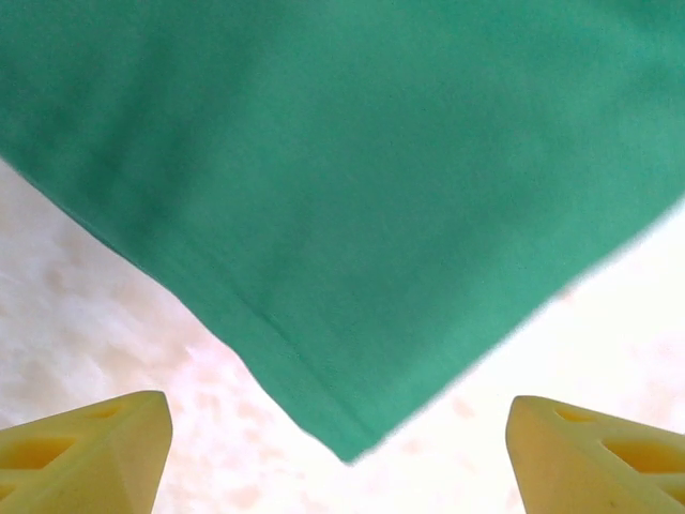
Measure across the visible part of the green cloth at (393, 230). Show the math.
Actual size ~ 22.9 cm
Edge pixels: (89, 230), (640, 230)
Size in pixels = 640 - 89 = 551 px
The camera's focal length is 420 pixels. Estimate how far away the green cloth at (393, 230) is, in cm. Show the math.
Depth = focal length * actual size / size in pixels = 420 * 22.9 / 551 = 17.5 cm
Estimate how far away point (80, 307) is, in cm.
22.6
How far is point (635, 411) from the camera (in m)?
0.174
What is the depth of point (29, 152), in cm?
19.1
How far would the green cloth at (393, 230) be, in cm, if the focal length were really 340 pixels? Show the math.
Depth = focal length * actual size / size in pixels = 340 * 22.9 / 551 = 14.1 cm
